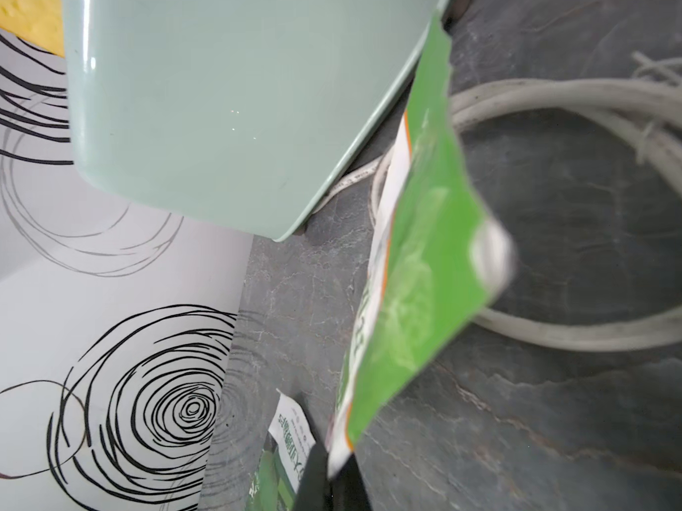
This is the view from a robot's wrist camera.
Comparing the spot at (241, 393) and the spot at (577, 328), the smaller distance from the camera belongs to the spot at (577, 328).
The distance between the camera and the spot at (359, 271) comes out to 21 centimeters.
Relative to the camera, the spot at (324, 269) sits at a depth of 25 centimeters.
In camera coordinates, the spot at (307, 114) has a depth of 18 centimeters.
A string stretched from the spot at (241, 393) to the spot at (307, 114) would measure 30 centimeters.
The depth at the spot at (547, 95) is 11 centimeters.
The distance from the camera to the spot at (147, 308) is 45 centimeters.
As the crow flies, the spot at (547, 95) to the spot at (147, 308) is 49 centimeters.
